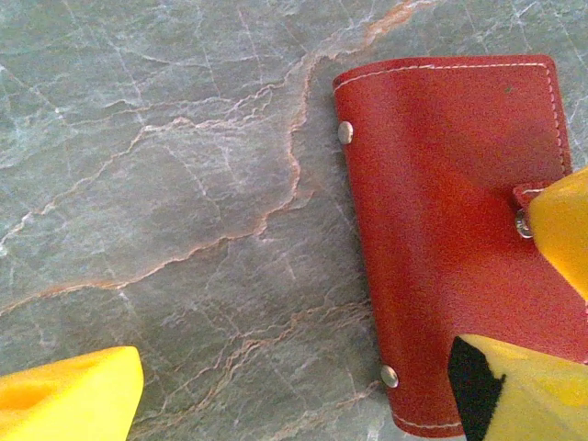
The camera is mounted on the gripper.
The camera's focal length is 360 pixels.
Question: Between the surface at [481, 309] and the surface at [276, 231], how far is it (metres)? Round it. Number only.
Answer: 0.06

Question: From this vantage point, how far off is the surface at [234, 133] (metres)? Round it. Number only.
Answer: 0.11

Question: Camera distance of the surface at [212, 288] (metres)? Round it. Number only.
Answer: 0.10

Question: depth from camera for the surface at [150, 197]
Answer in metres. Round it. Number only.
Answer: 0.10

